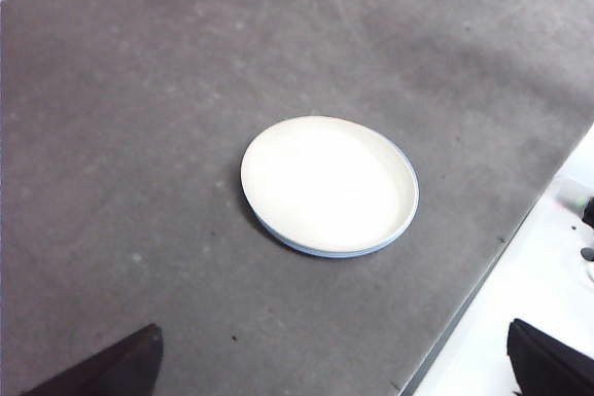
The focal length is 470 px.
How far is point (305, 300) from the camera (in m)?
0.480
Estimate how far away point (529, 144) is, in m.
0.649
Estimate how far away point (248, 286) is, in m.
0.481
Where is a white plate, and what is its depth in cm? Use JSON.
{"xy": [330, 186], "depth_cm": 55.8}
